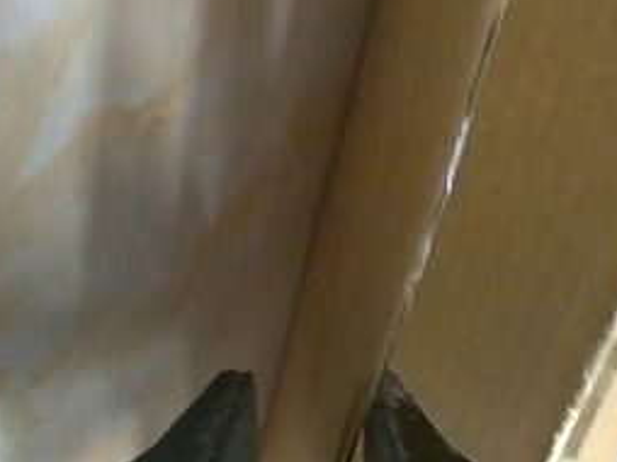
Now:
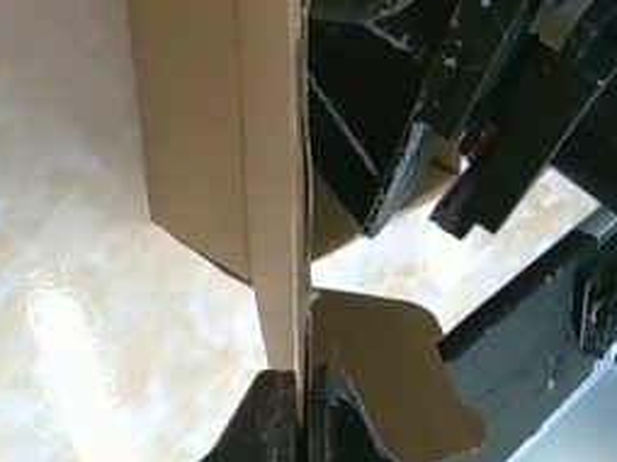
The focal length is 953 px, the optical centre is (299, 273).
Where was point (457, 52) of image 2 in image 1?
moved
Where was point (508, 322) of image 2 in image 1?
hidden
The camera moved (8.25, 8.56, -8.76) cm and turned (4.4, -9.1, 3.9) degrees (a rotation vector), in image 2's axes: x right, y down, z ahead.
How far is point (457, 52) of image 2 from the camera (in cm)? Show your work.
Match in image 1: it moved, so can't triangulate
Estimated depth ≈ 17.5 cm
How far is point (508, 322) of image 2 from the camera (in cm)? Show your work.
Match in image 1: hidden, so can't triangulate
Estimated depth ≈ 50.9 cm
